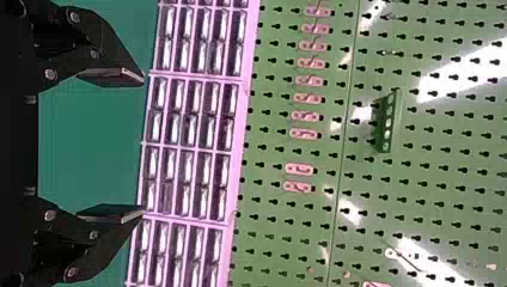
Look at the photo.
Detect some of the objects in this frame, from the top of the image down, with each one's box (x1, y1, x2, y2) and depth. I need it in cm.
green pegboard: [39, 0, 157, 286]; 46.8 cm
green pegboard: [231, 0, 507, 287]; 71.6 cm
metallic rectangular piece: [159, 6, 176, 38]; 59.6 cm
metallic rectangular piece: [182, 7, 194, 39]; 59.6 cm
metallic rectangular piece: [200, 8, 212, 41]; 58.9 cm
metallic rectangular piece: [237, 11, 248, 43]; 58.2 cm
metallic rectangular piece: [157, 38, 172, 71]; 59.6 cm
metallic rectangular piece: [152, 78, 167, 110]; 59.7 cm
green terminal block: [372, 88, 399, 153]; 68.8 cm
metallic rectangular piece: [147, 111, 163, 142]; 59.3 cm
metallic rectangular piece: [166, 114, 181, 145]; 59.2 cm
metallic rectangular piece: [145, 147, 159, 178]; 59.6 cm
metallic rectangular piece: [161, 148, 177, 181]; 59.3 cm

